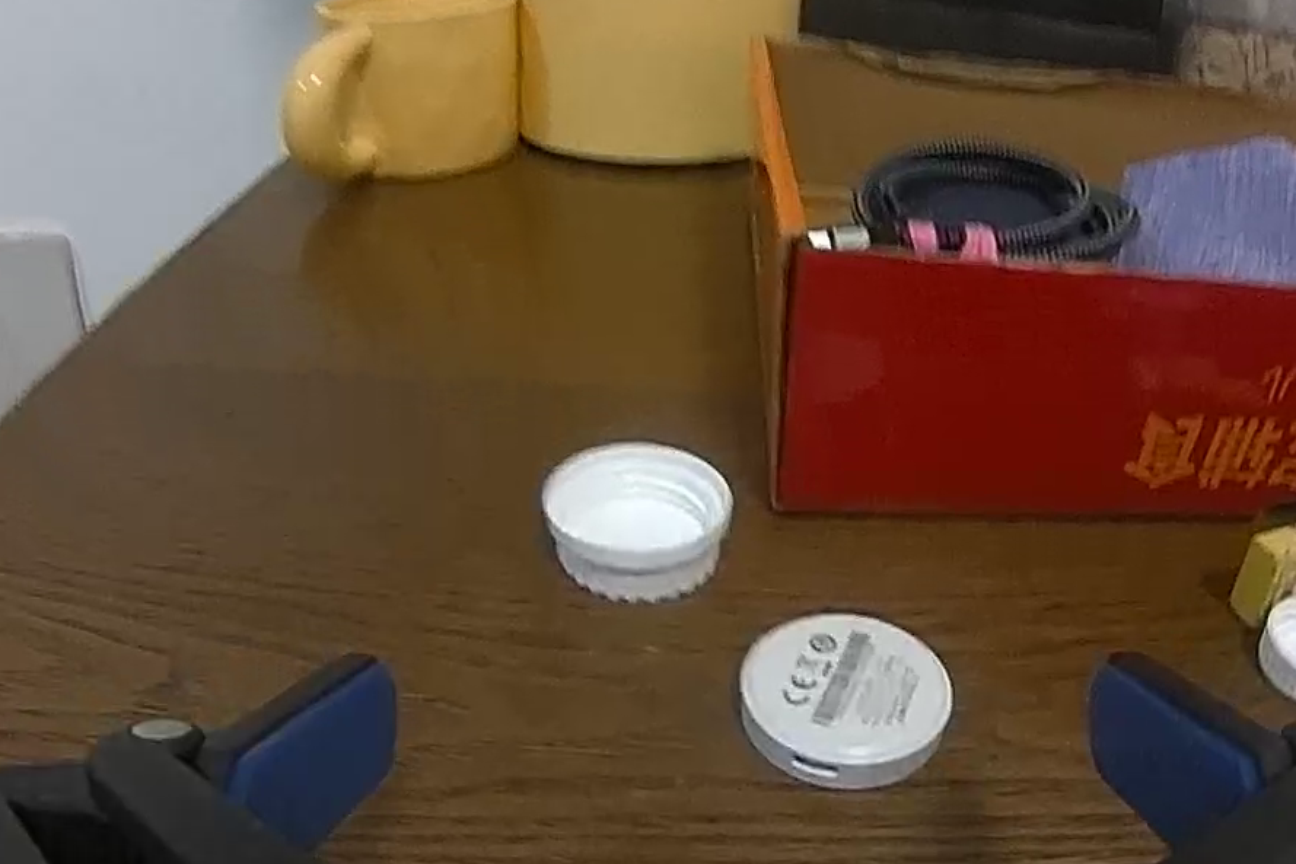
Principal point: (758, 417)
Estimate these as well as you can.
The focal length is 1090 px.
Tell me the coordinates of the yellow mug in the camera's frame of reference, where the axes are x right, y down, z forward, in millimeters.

(-149, -137, 447)

